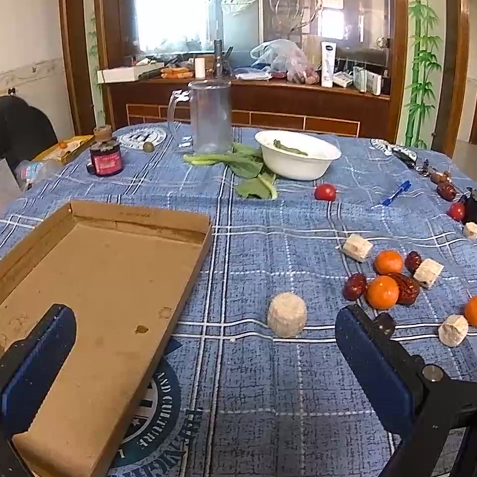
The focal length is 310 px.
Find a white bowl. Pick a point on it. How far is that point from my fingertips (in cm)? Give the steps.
Where the fingertips would meet: at (205, 295), depth ≈ 13.1 cm
White bowl: at (287, 164), depth ≈ 47.4 cm
Forward = object depth - fingertip depth = 47.4 - 13.1 = 34.3 cm
Right of the fingertips ≈ 12.8 cm
Down from the fingertips ≈ -11.6 cm
Total distance = √(forward² + right² + down²) = √(34.3² + 12.8² + (-11.6)²) = 38.4 cm
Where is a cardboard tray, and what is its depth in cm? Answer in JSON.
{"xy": [122, 266], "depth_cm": 32.9}
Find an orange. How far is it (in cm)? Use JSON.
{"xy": [384, 291], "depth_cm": 25.2}
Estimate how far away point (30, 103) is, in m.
1.366
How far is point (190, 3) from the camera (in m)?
1.127
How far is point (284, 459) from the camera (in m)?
0.153
